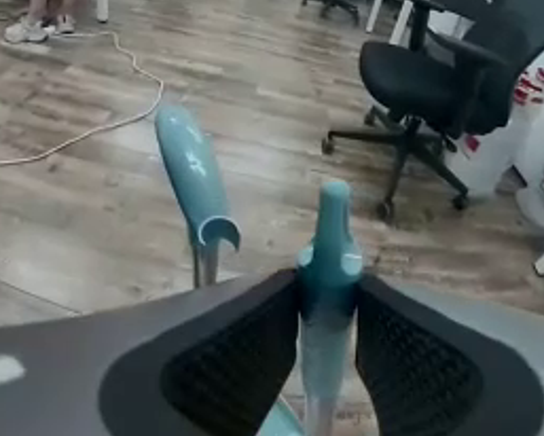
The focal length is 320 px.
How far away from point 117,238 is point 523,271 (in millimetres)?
1407

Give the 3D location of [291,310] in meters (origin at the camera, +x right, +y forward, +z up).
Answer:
(0.006, 0.111, -0.031)

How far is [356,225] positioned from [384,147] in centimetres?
52.3

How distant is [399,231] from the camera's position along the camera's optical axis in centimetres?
110.3

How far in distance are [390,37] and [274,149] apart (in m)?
2.234

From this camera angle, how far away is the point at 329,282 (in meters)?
0.107

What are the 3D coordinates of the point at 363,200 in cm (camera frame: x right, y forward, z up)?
(33.8, 117.1, 5.9)

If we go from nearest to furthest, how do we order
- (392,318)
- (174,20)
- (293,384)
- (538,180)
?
(392,318) < (293,384) < (538,180) < (174,20)

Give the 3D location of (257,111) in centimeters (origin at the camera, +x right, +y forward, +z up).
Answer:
(-7.7, 141.3, 48.3)

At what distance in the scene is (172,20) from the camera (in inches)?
75.58

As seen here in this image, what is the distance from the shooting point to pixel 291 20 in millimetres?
2344

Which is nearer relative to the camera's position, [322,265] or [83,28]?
[322,265]

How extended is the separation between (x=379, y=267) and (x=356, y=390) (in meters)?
0.379

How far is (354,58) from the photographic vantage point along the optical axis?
6.683 ft

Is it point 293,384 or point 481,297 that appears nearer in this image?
point 293,384

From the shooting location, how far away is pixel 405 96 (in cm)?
84.9

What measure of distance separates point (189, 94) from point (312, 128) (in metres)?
0.601

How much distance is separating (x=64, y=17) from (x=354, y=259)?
225.2 centimetres

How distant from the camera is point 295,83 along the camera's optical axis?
5.380 feet

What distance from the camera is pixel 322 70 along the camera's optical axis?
5.902 feet

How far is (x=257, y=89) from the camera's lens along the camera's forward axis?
1.529 meters

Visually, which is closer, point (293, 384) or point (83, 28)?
point (293, 384)

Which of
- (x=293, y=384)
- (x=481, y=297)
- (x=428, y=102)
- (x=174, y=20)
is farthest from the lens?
(x=174, y=20)
